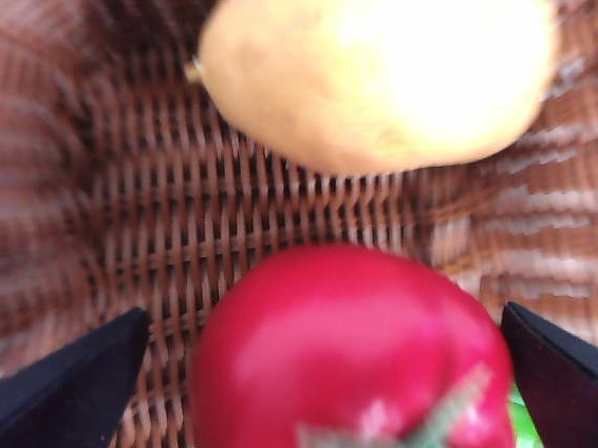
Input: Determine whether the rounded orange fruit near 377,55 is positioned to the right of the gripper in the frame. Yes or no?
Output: yes
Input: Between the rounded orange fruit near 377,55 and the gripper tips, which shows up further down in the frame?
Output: the gripper tips
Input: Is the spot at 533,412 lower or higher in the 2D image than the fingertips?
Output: lower
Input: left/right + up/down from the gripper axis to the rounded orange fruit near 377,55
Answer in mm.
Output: 10 millimetres to the right, then 64 millimetres up
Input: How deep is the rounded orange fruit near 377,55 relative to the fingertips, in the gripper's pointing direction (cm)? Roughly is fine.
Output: roughly 1 centimetre
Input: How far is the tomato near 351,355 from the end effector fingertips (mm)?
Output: roughly 29 millimetres
